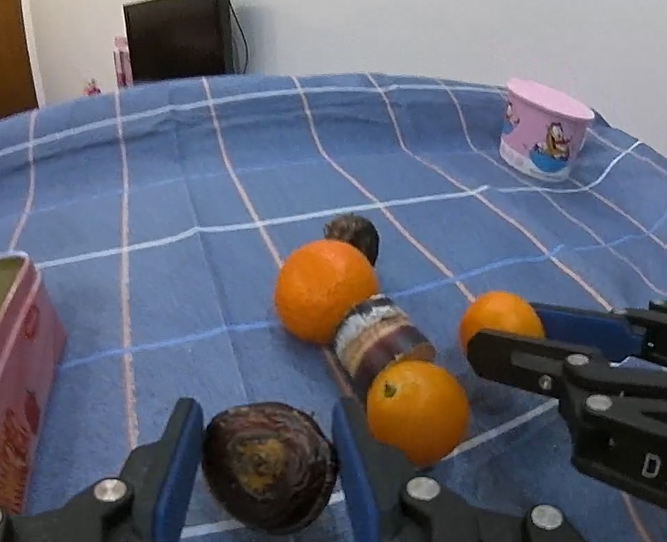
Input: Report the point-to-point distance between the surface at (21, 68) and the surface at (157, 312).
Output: roughly 4.489 m
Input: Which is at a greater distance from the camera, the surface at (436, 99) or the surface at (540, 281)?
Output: The more distant is the surface at (436, 99).
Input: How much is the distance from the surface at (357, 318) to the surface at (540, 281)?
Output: Around 0.147 m, point to point.
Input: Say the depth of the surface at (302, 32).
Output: It's roughly 1.344 m from the lens.
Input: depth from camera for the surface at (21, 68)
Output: Looks like 2.957 m.
